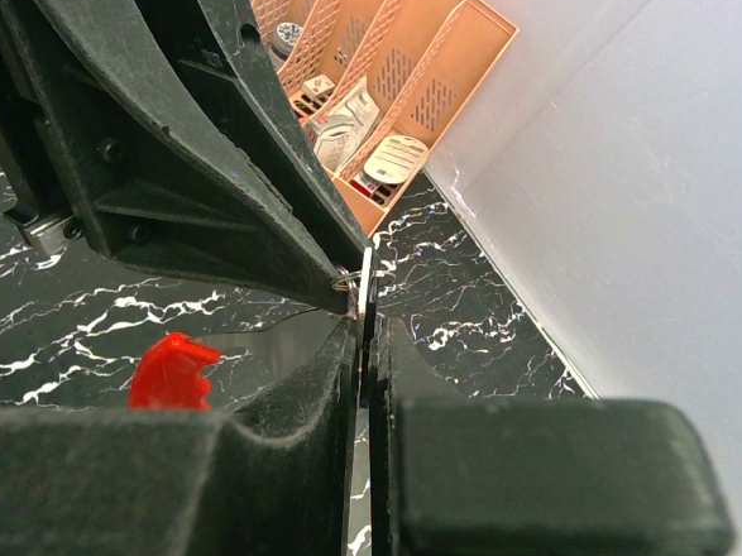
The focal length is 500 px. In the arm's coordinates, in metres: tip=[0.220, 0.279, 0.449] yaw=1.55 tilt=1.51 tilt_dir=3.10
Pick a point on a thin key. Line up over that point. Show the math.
Thin key: pixel (367, 290)
Where the gripper would land: (204, 529)
Offset right in the image ≈ -0.006 m (measured parallel to the ground, though from here the point appears right of the landing spot)
Offset up in the image ≈ 0.001 m
Image right, in the arm's axes = (cos(yaw), sin(yaw)) = (cos(1.55), sin(1.55)) = (0.021, 1.000)
Image up, in the arm's axes = (-sin(yaw), cos(yaw)) = (-1.000, 0.021)
Move = offset right × image right + offset up × image up = -0.006 × (0.021, 1.000) + 0.001 × (-1.000, 0.021) = (-0.001, -0.006) m
Target = tip + move = (0.220, 0.279) + (-0.001, -0.006) = (0.219, 0.273) m
Length of the move = √((-0.001)² + (-0.006)²) = 0.006 m
Lined up before moving (within 0.02 m)? 0.006 < 0.02, so yes
